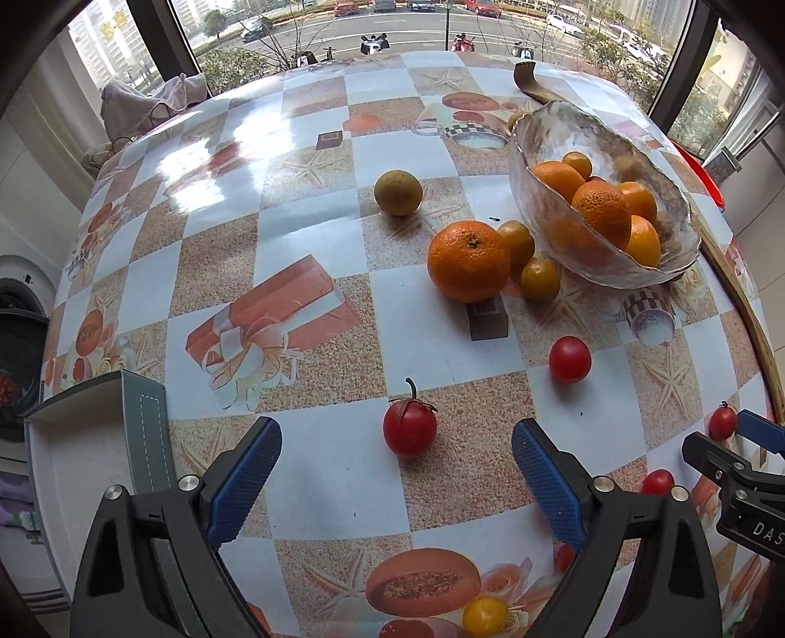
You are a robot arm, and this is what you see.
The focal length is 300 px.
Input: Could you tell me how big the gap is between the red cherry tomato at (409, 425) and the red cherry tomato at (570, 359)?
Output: Roughly 2 inches
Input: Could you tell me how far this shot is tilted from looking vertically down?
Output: Roughly 22 deg
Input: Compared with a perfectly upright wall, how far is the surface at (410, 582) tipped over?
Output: Roughly 90 deg
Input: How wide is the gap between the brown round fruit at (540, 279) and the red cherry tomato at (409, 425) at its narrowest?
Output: Roughly 3 inches
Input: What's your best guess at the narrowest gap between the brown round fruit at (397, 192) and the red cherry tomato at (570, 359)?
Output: Roughly 4 inches
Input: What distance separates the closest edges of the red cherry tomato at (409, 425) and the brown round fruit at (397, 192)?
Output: Roughly 4 inches
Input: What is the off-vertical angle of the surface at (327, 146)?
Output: Roughly 90 deg
